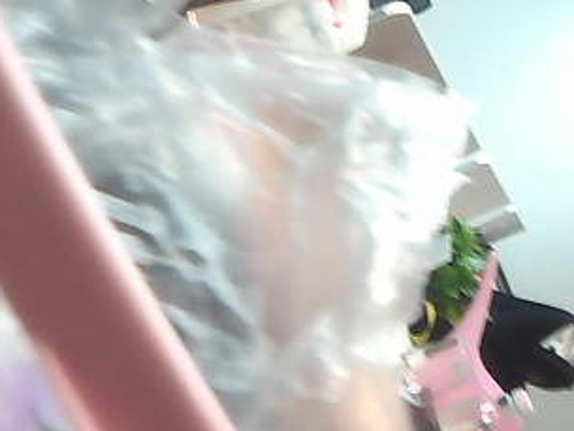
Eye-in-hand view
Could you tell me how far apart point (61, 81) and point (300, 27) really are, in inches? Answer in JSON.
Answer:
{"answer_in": 31}
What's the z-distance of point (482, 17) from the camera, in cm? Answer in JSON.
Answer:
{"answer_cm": 498}
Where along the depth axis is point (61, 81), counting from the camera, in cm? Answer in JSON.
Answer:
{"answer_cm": 20}
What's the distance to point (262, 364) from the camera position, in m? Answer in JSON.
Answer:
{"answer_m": 0.18}
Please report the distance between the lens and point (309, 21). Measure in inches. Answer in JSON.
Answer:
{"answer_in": 38}
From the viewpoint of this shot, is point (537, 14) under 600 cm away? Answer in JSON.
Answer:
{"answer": true}
